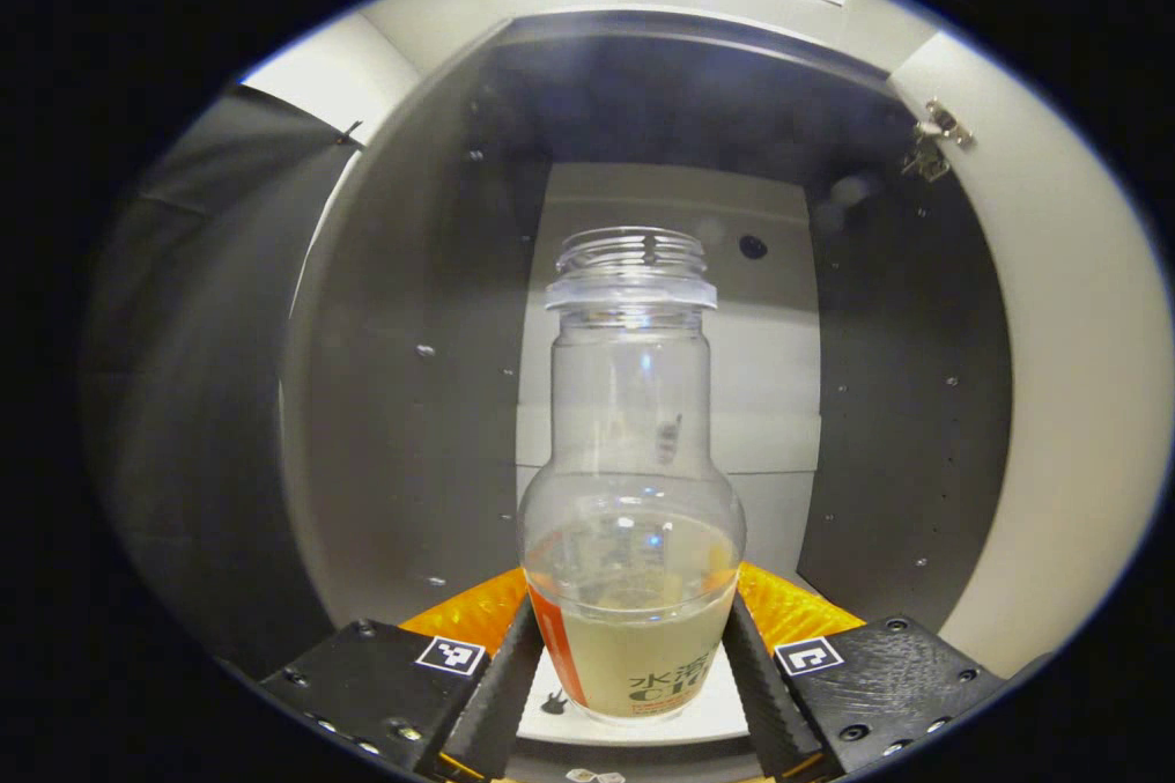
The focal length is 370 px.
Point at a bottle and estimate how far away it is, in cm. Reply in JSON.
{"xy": [632, 533], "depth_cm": 8.0}
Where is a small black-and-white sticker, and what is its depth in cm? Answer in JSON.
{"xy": [452, 655], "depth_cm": 6.3}
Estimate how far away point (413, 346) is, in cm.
16.8
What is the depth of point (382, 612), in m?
0.121
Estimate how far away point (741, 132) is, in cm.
27.9
